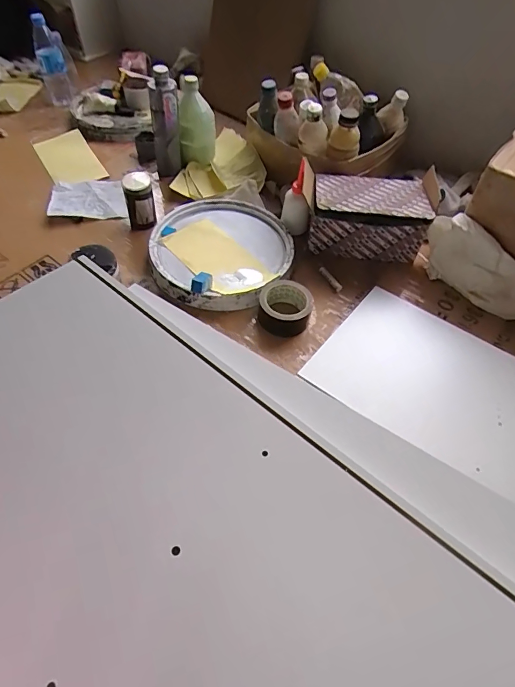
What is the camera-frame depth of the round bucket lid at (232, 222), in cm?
87.5
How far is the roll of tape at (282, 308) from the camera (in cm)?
78.9
